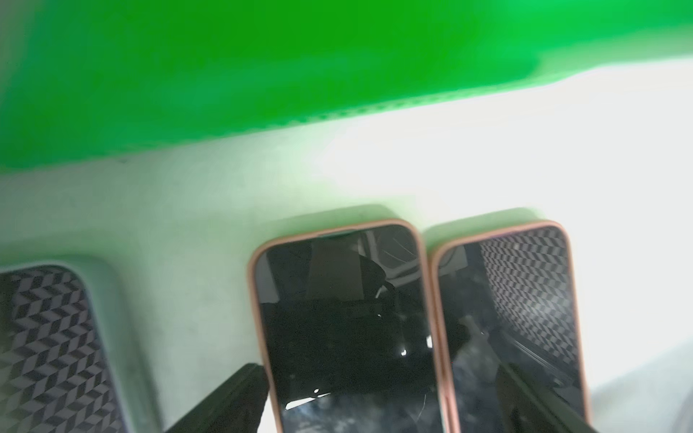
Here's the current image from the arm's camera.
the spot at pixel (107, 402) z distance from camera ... 3.5 in
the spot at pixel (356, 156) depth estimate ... 4.4 in
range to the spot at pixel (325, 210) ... 4.3 in
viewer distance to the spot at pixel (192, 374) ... 4.1 in
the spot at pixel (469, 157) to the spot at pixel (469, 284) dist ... 2.3 in
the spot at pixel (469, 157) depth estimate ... 4.8 in
